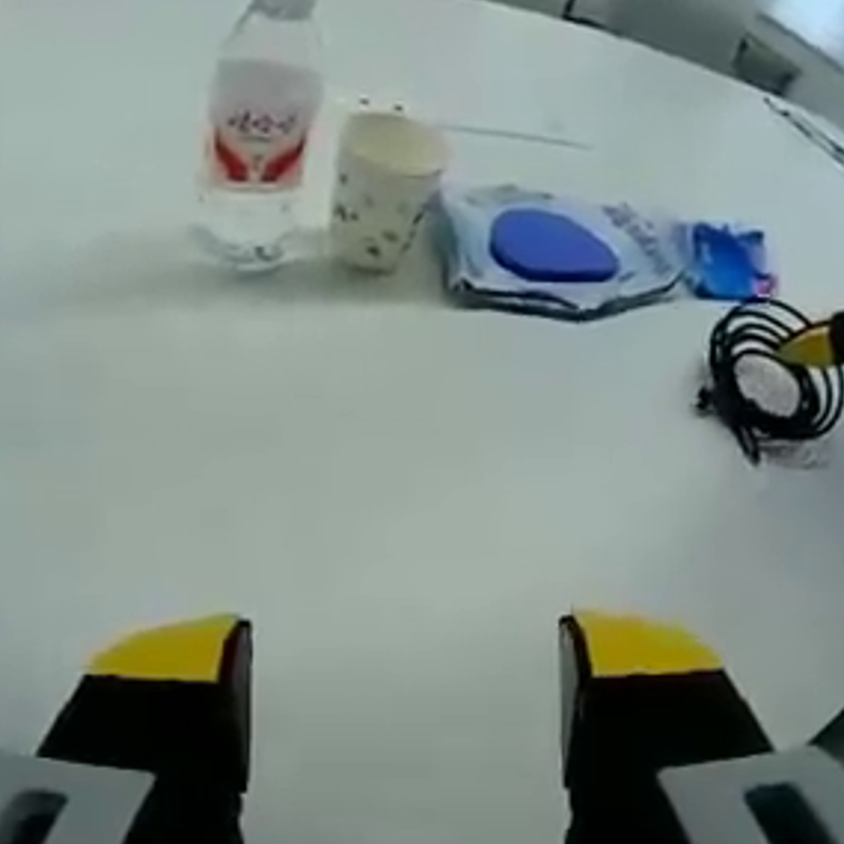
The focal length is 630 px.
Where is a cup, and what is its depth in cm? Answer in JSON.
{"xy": [393, 158], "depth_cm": 33.7}
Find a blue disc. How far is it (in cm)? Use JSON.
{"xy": [545, 248], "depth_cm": 44.2}
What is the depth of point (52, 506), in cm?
22.6
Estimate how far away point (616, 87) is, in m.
0.879
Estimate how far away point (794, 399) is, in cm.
42.0
